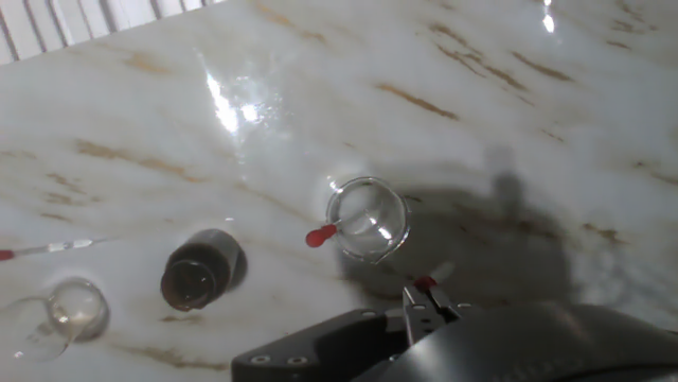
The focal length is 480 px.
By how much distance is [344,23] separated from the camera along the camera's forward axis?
47.2 centimetres

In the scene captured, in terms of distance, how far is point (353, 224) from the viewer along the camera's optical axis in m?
0.49

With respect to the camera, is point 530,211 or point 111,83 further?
point 530,211

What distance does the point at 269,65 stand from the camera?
1.538ft

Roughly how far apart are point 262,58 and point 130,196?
18.6cm

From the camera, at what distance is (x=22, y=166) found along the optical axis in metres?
0.46

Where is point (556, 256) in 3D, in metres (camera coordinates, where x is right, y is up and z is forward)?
(0.228, -0.068, 0.520)

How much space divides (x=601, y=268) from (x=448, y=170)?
0.20 meters

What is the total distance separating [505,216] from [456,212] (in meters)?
0.05

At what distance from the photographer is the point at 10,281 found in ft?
1.54

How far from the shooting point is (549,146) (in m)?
0.51

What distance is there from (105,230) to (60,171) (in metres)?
0.07

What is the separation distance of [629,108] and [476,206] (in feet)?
0.63

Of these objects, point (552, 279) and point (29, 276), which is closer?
point (29, 276)

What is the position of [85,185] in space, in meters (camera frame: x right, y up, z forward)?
(-0.252, 0.008, 0.466)

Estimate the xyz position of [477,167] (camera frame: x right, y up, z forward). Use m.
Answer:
(0.137, 0.027, 0.501)

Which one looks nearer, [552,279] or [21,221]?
[21,221]

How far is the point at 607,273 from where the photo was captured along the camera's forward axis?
0.53 m

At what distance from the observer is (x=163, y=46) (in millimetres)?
457

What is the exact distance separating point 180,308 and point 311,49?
267mm

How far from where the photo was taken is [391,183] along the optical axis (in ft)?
1.62
